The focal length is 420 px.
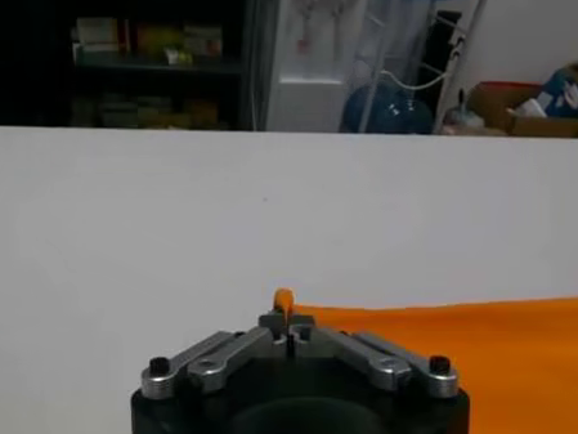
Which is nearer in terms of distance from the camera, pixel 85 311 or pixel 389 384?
pixel 389 384

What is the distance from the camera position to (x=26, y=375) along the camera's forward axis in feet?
0.69

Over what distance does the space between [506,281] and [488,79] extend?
2.12m

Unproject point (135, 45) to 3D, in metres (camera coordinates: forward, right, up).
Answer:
(1.538, -0.571, 0.636)

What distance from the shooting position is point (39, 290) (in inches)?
10.02

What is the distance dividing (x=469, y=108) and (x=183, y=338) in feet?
7.22

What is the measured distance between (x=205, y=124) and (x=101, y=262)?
155.8 centimetres

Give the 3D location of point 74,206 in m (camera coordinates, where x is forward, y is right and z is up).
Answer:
(0.319, -0.168, 0.008)

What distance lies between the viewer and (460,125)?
188.5 centimetres

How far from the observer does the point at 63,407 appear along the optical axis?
0.20m

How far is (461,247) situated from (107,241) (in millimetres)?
272

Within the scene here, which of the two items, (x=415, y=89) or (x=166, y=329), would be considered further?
(x=415, y=89)

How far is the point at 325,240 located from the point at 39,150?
271 mm

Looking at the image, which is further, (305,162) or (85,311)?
(305,162)

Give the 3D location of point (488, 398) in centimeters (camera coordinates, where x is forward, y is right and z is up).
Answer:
(24.0, 11.1, -10.1)

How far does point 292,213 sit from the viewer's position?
0.35 m

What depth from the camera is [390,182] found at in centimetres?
40.9

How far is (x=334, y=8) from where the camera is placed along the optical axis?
1.39 m

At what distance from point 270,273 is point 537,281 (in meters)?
0.20

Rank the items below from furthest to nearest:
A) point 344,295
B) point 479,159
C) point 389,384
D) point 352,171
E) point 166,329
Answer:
point 479,159
point 352,171
point 344,295
point 166,329
point 389,384

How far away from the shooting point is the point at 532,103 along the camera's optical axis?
6.412 feet

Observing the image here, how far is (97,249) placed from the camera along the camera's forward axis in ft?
0.94

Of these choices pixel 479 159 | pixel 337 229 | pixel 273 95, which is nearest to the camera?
pixel 337 229
